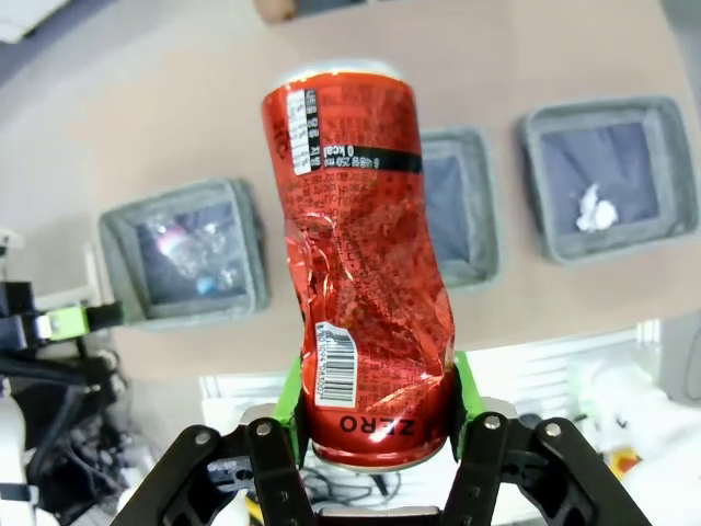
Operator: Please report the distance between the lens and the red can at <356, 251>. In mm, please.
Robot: The camera is 109 mm from the red can at <356, 251>.
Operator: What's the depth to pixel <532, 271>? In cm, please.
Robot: Close to 58.8 cm.
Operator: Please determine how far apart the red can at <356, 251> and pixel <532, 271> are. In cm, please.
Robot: 56.0 cm or so.
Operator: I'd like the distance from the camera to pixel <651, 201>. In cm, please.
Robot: Depth: 52.4 cm.
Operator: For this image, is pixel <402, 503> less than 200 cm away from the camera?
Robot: Yes.
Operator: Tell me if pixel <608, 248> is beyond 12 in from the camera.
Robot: Yes.
